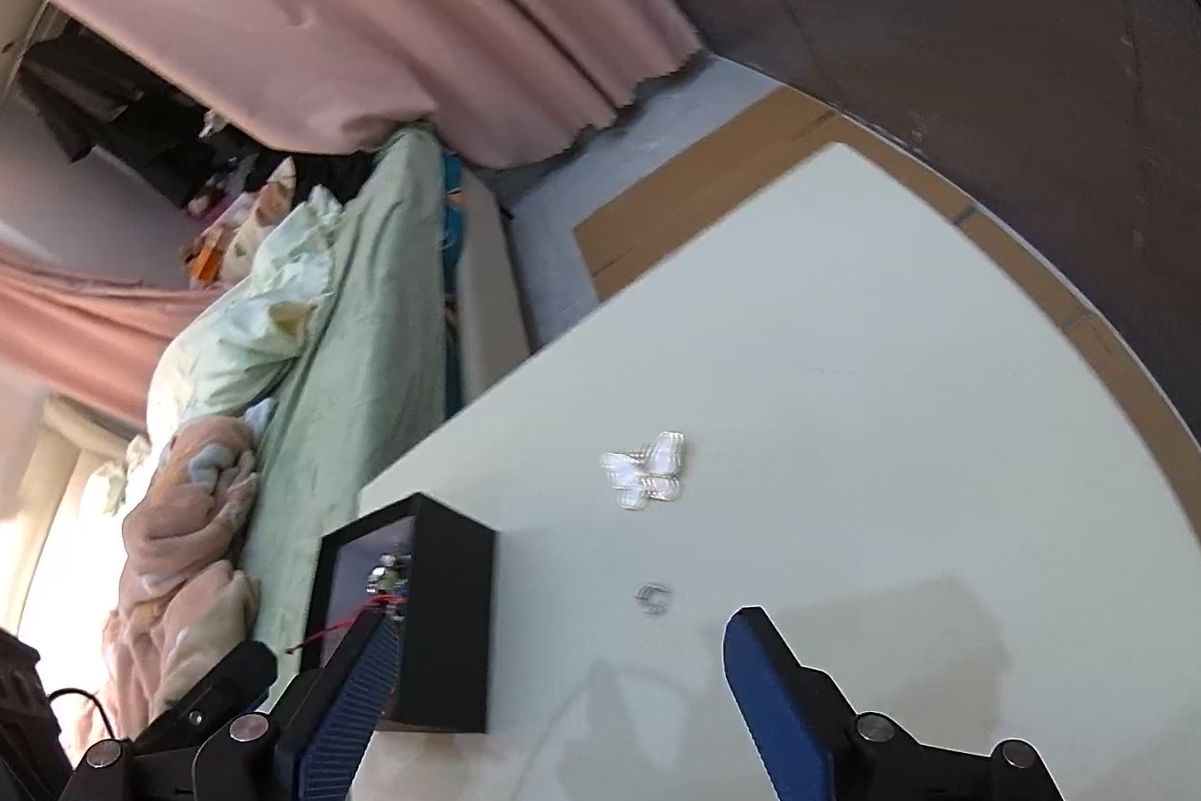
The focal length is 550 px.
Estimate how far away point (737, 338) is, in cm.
24.8
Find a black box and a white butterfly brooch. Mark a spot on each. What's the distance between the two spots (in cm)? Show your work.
Black box: pixel (443, 681), depth: about 24.0 cm
White butterfly brooch: pixel (646, 472), depth: about 25.1 cm
Gap across the image: about 13.5 cm
Depth gap = 25.1 - 24.0 = 1.1 cm
Distance = sqrt(gap across the image^2 + depth gap^2) = sqrt(13.5^2 + 1.1^2) = 13.5 cm
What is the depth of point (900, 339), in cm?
18.8
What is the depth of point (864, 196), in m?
0.221
